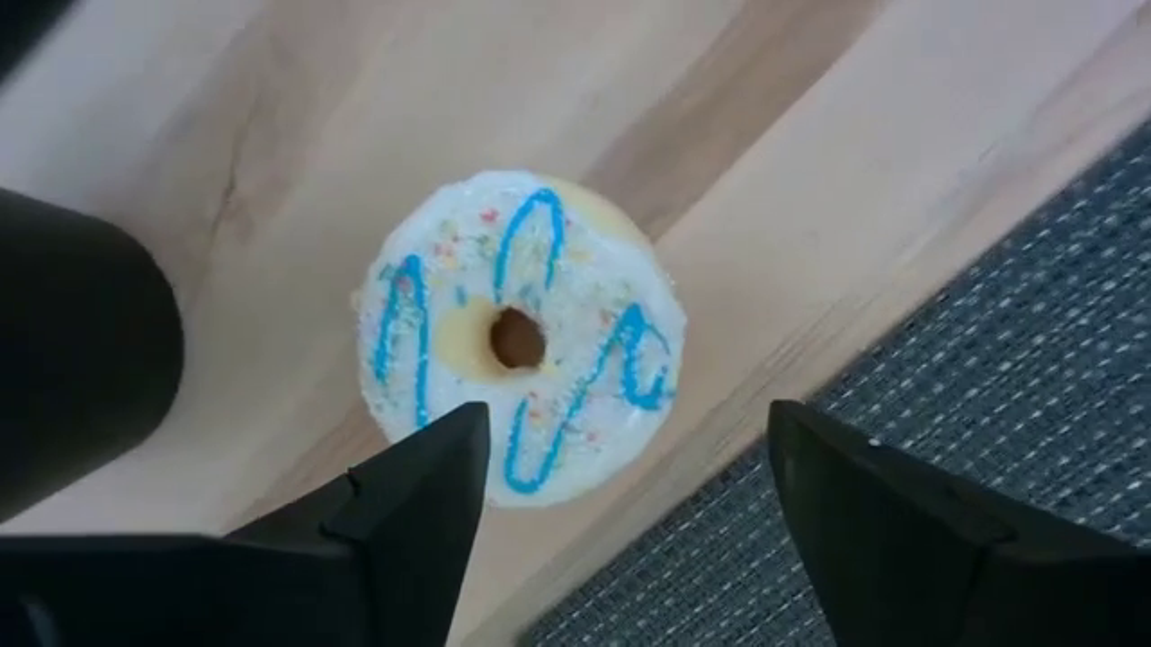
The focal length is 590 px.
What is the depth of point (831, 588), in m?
0.085
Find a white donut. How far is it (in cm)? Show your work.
Position in the image: (517, 243)
Edges: (382, 249), (662, 421)
Apparent size = √((662 − 382)² + (421 − 249)²) = 329 px
True size ≈ 8.0 cm
Depth = focal length × true size / apparent size = 590 × 8.0 / 329 = 14.3 cm
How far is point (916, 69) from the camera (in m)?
0.148
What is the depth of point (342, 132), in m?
0.169
